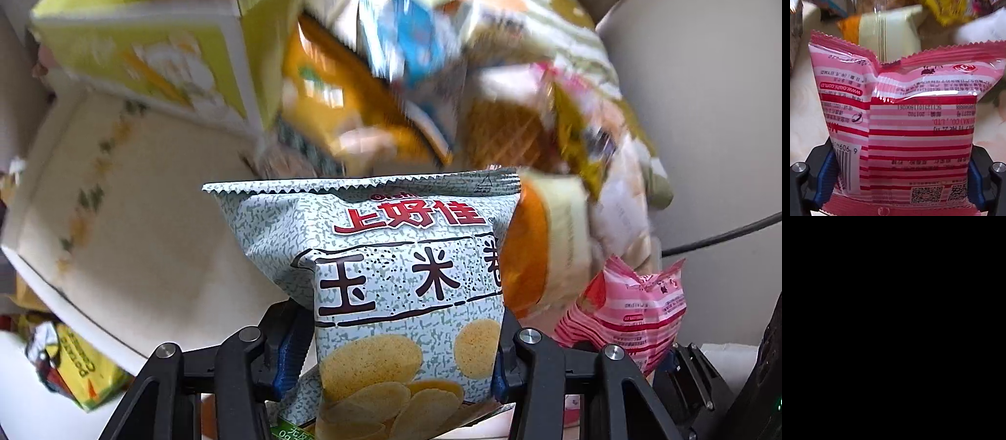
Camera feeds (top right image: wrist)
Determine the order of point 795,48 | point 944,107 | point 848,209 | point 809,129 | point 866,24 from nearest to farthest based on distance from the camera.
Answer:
point 944,107, point 848,209, point 866,24, point 809,129, point 795,48

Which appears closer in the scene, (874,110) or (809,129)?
(874,110)

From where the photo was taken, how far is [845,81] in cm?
9.1

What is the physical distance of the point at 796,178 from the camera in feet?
0.231

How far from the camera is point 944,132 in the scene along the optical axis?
0.078 m

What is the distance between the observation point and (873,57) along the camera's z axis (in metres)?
0.102

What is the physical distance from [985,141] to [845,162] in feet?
0.434

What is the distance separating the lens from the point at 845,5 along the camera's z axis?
0.744ft

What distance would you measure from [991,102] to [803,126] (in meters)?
0.196

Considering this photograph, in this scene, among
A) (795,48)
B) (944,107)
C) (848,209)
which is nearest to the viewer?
(944,107)

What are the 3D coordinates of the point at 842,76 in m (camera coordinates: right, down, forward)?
(-0.027, -0.015, 0.092)

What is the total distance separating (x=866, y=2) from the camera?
0.214 metres

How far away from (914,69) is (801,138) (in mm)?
155

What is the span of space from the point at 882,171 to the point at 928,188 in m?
0.023

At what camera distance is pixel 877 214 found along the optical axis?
4.39 inches

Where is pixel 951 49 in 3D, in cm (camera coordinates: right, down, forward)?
(2.7, -2.9, 9.4)

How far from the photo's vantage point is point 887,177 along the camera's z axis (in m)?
0.084

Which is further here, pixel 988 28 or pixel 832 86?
pixel 988 28

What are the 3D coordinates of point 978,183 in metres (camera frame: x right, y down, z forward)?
(0.034, 0.033, 0.074)

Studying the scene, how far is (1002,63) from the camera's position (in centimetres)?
8.9

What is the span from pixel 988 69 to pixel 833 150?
0.085 meters

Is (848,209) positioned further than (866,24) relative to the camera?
No
